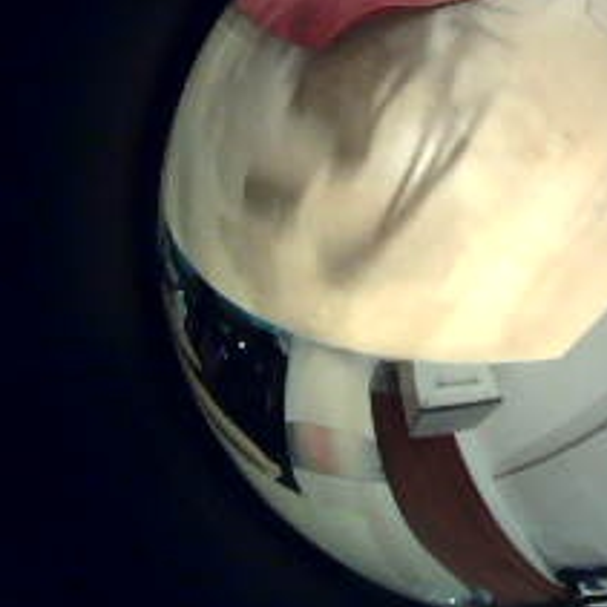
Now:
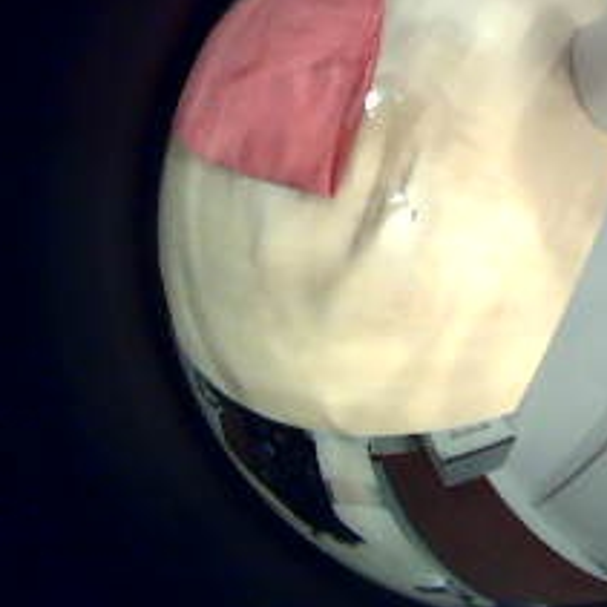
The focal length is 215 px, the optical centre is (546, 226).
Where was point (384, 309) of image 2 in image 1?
[549, 136]
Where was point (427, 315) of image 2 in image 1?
[583, 173]
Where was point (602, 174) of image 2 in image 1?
out of view
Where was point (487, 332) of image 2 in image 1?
out of view
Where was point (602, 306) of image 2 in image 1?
out of view
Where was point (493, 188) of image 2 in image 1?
out of view
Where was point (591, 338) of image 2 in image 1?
out of view
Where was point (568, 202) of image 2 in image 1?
out of view
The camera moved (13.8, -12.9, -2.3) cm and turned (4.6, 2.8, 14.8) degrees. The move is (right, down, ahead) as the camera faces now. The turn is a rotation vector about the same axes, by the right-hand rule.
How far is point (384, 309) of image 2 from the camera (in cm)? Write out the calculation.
Match in image 1: (549, 136)
Lens distortion: too large to triangulate
Depth ~ 17.0 cm
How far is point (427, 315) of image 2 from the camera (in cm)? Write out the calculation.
Match in image 1: (583, 173)
Lens distortion: too large to triangulate
Depth ~ 20.1 cm
